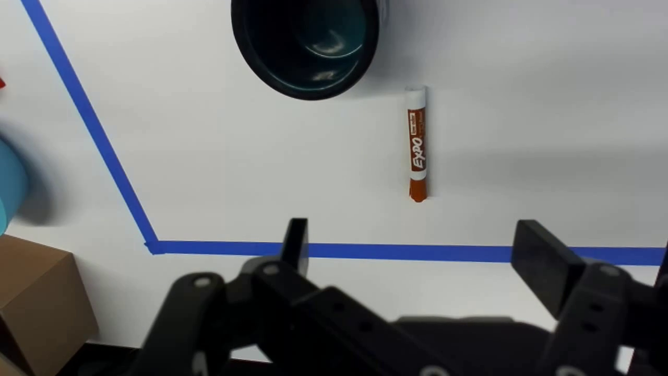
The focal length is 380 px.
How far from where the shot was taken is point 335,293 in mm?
97

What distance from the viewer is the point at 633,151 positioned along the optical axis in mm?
340

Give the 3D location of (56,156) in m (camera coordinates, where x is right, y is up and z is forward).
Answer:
(-0.373, 0.044, 0.513)

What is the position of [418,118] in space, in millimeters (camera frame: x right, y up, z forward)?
(78, 67, 361)

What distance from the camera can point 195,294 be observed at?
0.102 m

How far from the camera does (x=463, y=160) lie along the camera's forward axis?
0.382 m

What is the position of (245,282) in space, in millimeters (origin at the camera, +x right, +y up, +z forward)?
(-27, -28, 116)

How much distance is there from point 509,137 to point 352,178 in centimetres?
16.3

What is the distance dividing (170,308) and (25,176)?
58.9 cm

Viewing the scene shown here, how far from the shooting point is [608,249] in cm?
39.8

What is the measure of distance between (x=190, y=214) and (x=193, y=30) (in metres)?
0.240

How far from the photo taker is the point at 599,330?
8.4cm

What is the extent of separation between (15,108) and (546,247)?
0.604 m

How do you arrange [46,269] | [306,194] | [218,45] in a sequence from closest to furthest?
[218,45], [306,194], [46,269]

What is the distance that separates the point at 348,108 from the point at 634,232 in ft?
1.017

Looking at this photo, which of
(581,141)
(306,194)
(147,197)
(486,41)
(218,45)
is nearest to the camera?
(486,41)

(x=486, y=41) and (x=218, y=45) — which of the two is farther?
(x=218, y=45)

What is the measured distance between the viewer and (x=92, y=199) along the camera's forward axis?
0.544m

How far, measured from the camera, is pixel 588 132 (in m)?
0.341

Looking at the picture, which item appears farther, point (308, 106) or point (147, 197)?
point (147, 197)

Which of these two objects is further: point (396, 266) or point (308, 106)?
point (396, 266)

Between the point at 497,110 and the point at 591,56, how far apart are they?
0.079 metres

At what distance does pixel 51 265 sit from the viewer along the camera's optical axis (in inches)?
23.82
